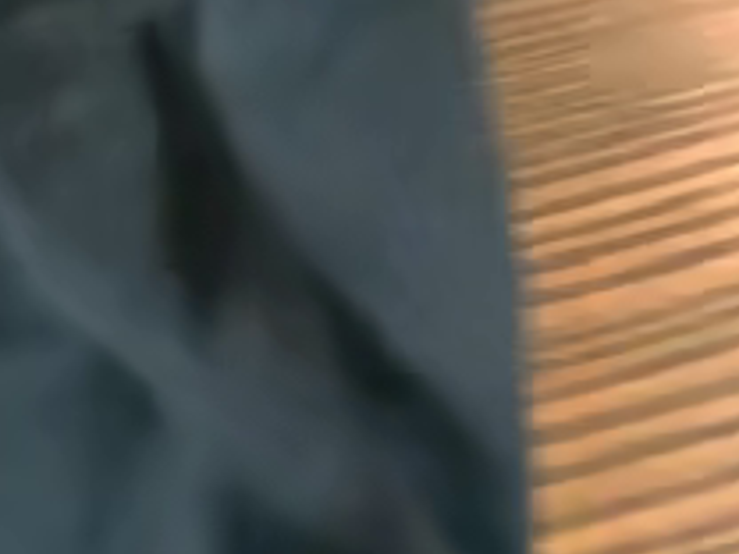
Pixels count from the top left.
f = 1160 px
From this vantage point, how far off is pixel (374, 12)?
Approx. 201 millimetres.
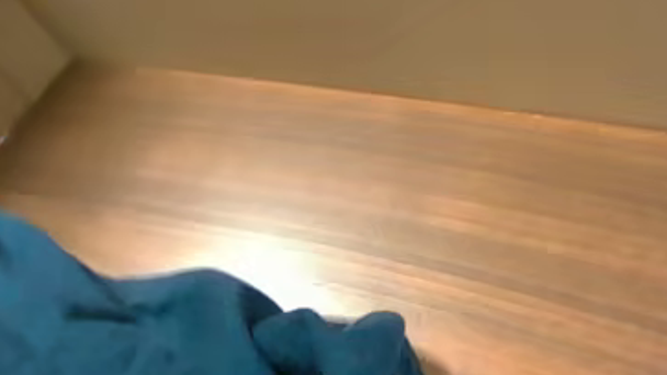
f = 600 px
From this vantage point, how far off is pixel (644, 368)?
Approx. 515 millimetres.
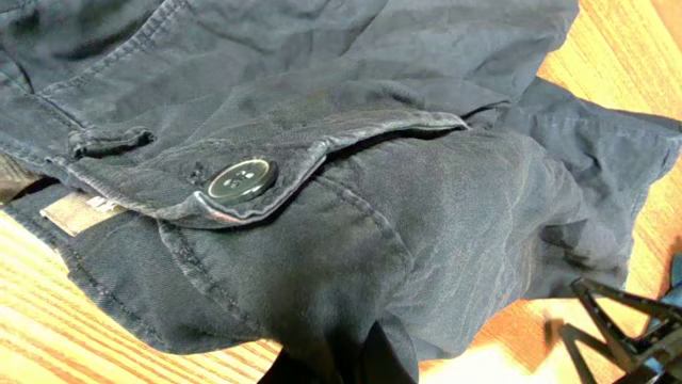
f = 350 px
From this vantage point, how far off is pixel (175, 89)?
Approx. 208 millimetres.
